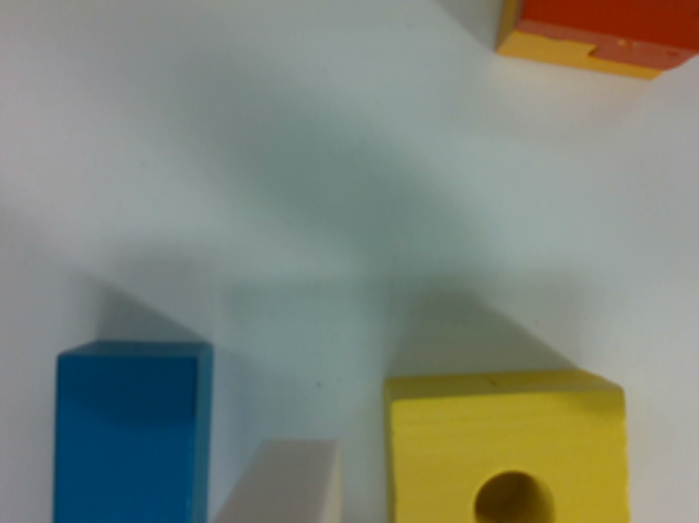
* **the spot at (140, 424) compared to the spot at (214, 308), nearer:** the spot at (140, 424)
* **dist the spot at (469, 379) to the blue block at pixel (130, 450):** 78 mm
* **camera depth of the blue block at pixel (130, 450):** 171 mm
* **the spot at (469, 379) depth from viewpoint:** 191 mm
